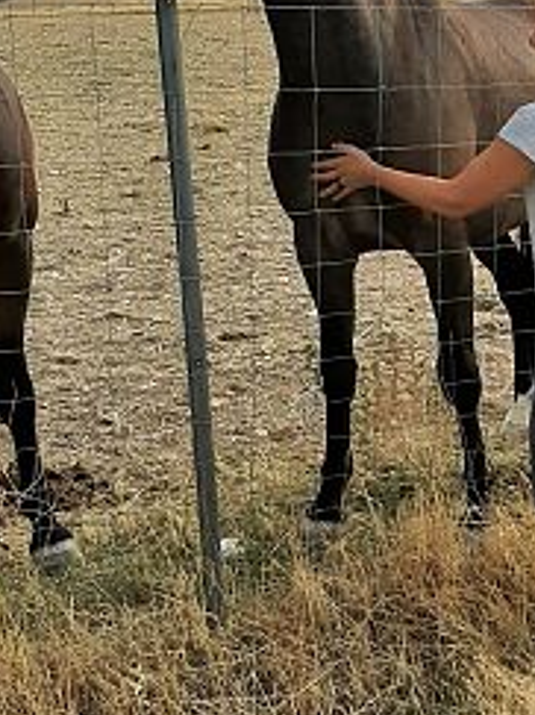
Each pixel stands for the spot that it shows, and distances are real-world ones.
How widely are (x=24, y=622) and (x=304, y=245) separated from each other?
1503 millimetres

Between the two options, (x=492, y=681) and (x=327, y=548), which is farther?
(x=327, y=548)

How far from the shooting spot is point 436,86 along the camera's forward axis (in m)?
4.27

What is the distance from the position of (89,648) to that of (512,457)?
2268 millimetres

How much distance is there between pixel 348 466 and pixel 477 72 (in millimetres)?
1510

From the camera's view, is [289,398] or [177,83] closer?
[177,83]

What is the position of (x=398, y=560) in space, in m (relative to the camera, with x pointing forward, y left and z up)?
(3.73, -0.38, -0.59)

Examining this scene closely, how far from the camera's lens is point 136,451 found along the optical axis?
17.6 ft

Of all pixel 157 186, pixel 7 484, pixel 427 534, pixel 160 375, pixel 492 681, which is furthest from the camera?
pixel 157 186

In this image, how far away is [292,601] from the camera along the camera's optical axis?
3578 millimetres

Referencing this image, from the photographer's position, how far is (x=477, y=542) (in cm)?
389

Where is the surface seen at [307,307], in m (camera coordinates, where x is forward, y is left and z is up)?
(7.37, -0.23, 0.29)

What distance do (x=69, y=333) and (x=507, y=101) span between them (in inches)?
122

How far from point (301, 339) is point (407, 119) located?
103 inches

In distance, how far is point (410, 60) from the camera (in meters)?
4.21

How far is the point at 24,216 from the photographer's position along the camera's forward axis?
4362mm

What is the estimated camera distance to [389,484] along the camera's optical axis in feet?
15.8

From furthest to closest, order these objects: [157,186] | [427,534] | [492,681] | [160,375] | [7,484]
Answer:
1. [157,186]
2. [160,375]
3. [7,484]
4. [427,534]
5. [492,681]

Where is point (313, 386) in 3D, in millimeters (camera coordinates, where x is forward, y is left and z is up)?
(5941, -215, -136)

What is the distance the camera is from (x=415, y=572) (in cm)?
368

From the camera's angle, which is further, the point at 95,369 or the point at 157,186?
the point at 157,186

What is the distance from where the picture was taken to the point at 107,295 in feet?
25.5

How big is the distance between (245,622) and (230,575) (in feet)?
1.13
